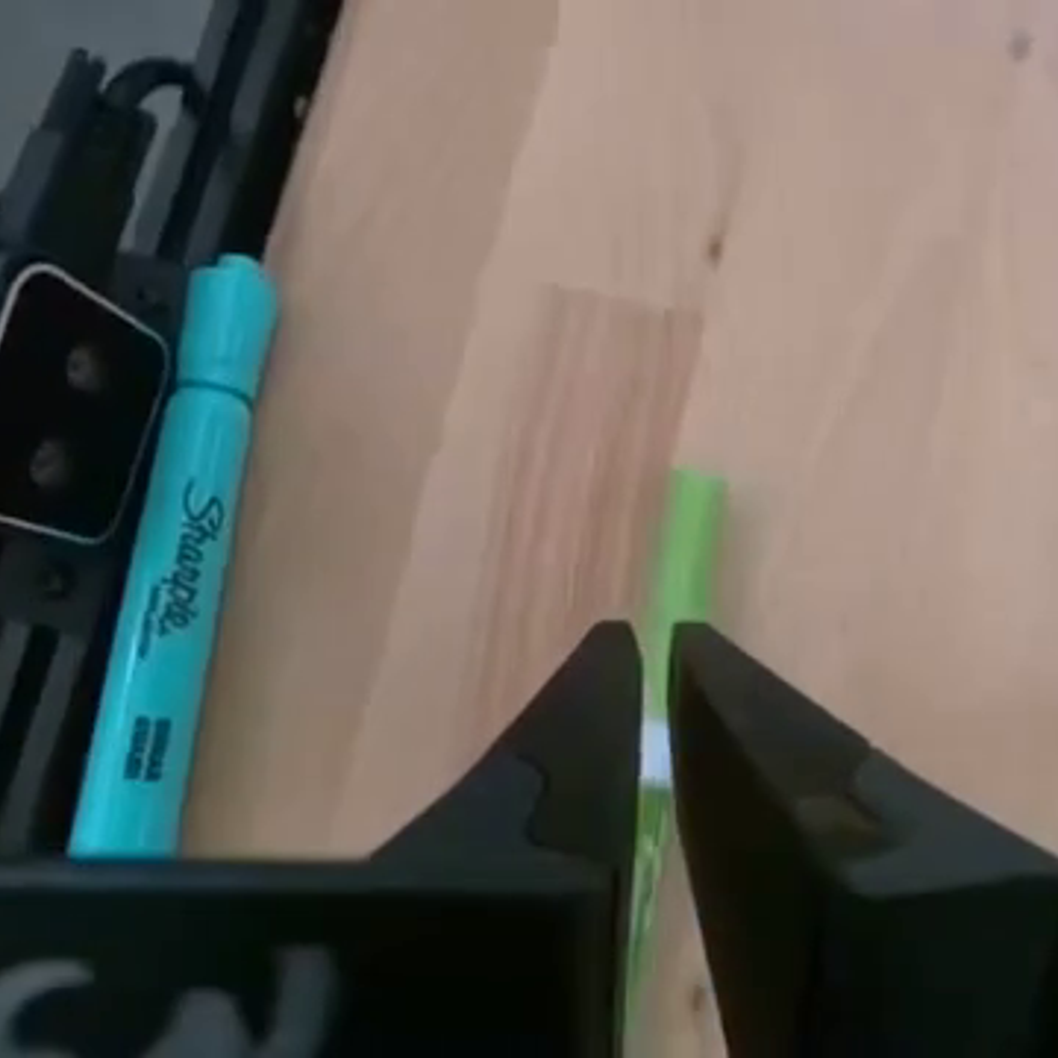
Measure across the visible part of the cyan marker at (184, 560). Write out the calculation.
Real size ≈ 1.8 cm
Opposite edges: (133, 550), (228, 569)
Size in the image = √((228 - 133)² + (569 - 550)²) = 97 px
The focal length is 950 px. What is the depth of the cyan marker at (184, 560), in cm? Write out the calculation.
Distance = focal length × real size / size in the image = 950 × 1.8 / 97 = 17.6 cm
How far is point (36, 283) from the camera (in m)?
0.153
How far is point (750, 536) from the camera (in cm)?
18.6
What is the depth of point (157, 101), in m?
0.206
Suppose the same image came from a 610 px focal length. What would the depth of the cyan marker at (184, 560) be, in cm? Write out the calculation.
Distance = focal length × real size / size in the image = 610 × 1.8 / 97 = 11.3 cm
